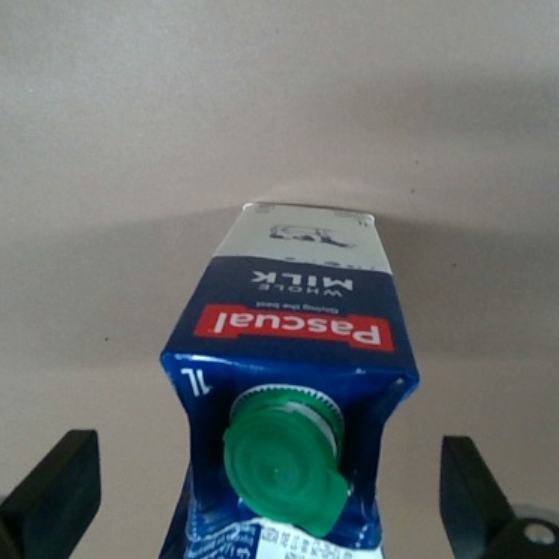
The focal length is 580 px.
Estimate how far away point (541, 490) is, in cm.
38.2
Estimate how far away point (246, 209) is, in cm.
32.2
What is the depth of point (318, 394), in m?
0.149
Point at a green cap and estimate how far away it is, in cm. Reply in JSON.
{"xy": [283, 435], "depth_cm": 14.0}
